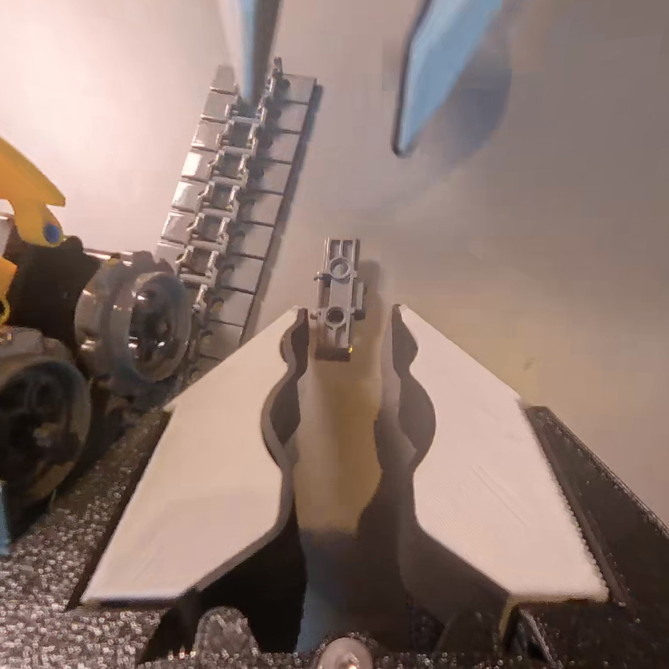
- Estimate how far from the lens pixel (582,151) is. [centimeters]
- The depth is 16.3 centimeters.
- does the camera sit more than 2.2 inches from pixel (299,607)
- yes
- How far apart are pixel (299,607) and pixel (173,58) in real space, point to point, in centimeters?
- About 19.9 centimeters apart.
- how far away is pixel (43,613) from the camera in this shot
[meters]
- I'd say 0.061 meters.
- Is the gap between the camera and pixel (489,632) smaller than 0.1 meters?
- yes
